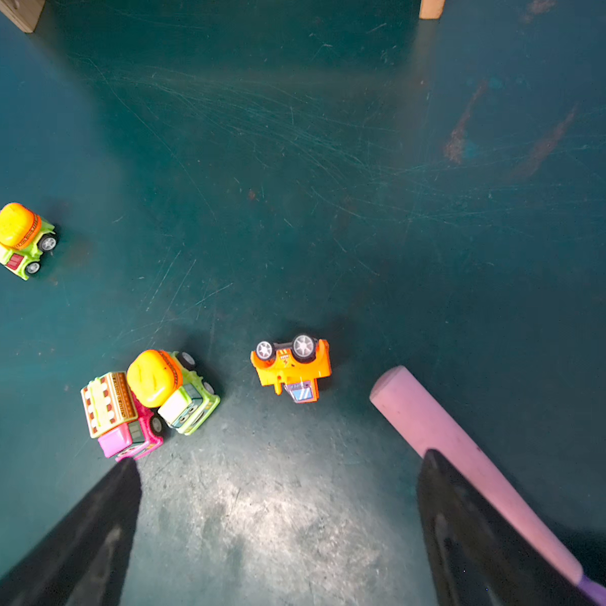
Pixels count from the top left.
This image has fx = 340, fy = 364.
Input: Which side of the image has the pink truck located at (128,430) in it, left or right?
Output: left
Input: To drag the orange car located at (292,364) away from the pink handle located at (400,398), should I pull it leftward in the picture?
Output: yes
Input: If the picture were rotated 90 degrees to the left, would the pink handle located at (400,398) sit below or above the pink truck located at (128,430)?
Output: above
